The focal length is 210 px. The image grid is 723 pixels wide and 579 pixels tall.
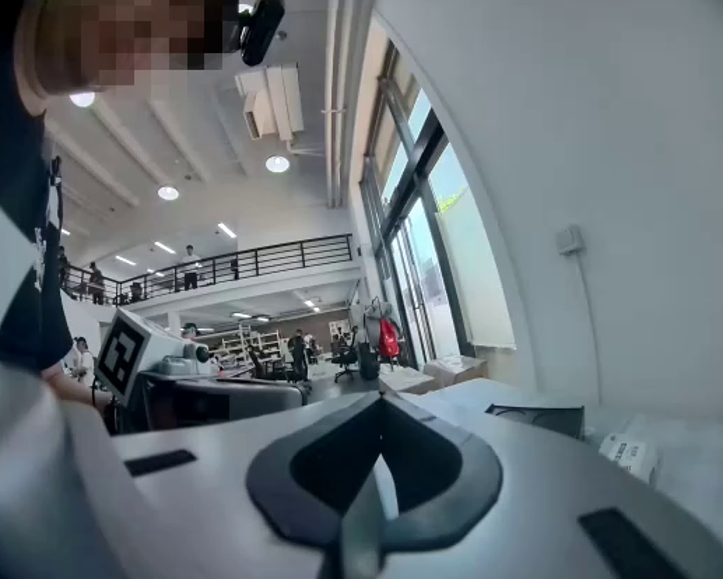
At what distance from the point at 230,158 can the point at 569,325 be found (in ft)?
21.264

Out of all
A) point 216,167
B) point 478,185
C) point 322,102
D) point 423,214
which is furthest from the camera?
point 216,167

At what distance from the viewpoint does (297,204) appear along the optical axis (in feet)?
16.999

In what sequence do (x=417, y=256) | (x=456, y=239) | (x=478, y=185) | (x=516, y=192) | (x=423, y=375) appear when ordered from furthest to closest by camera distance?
1. (x=417, y=256)
2. (x=456, y=239)
3. (x=423, y=375)
4. (x=478, y=185)
5. (x=516, y=192)

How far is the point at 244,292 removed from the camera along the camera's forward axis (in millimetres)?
4840

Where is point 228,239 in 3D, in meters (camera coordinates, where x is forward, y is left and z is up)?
(5.030, 3.465, 1.279)

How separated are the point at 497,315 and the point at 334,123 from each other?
13.902ft

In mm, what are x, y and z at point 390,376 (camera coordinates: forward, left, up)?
(1551, -220, -682)

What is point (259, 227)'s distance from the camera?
5.069 metres

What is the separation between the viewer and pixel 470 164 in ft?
3.006

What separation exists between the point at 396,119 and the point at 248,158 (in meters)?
3.858

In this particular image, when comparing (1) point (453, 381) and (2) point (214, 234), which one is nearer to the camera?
(1) point (453, 381)

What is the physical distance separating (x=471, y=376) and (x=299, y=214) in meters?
5.216

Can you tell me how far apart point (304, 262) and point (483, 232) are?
4341 mm

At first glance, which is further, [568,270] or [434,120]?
[434,120]

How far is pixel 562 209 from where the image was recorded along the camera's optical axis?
1.674ft

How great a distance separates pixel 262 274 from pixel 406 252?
12.064 feet

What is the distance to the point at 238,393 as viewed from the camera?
5.32 inches

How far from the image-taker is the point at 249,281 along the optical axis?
15.974 feet

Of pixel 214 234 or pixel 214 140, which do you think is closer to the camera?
pixel 214 140

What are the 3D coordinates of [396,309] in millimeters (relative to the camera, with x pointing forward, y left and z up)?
(3768, -632, -370)

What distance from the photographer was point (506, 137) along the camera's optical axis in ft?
2.169

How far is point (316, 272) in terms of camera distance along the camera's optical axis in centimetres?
500.7
